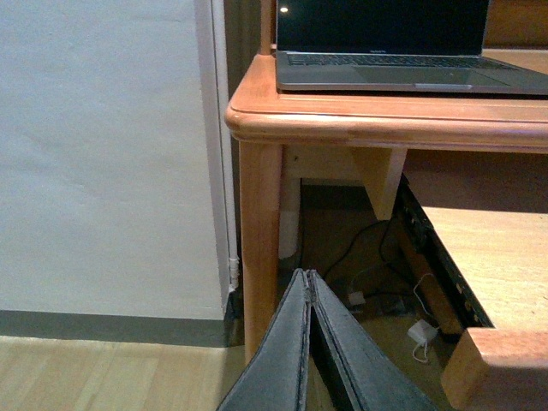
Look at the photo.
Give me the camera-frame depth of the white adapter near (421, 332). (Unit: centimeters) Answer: The depth is 96.3cm.
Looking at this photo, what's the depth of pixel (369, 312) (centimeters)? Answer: The depth is 103.7cm.
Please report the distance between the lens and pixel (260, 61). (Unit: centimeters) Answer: It's roughly 48.8cm from the lens.
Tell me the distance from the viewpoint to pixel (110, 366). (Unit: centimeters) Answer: Looks like 88.1cm.
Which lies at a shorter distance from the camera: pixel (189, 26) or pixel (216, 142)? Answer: Going with pixel (189, 26).
